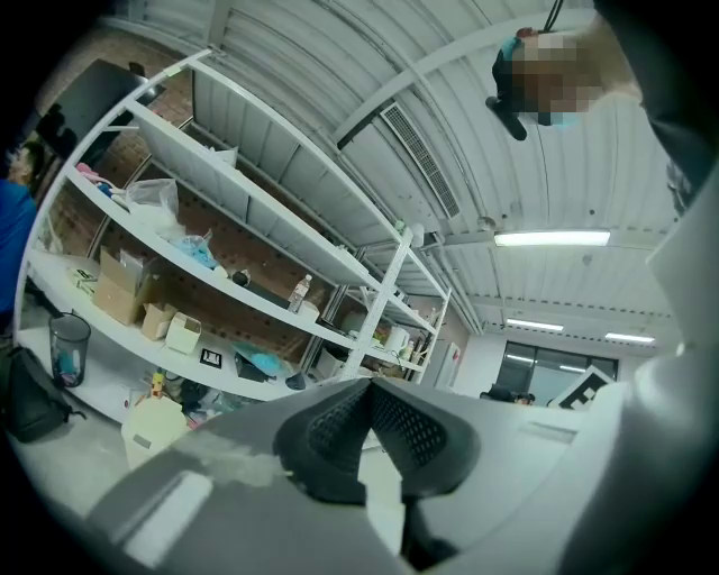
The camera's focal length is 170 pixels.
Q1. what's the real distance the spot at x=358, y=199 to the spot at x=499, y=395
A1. About 252.9 cm apart.

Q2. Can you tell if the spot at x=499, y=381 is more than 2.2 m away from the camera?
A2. Yes

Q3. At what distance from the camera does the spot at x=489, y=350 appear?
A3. Roughly 407.6 cm.

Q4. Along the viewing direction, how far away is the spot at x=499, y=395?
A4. 151.5 cm, roughly.

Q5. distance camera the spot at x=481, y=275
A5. 268.0 cm.

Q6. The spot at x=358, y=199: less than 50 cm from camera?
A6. No

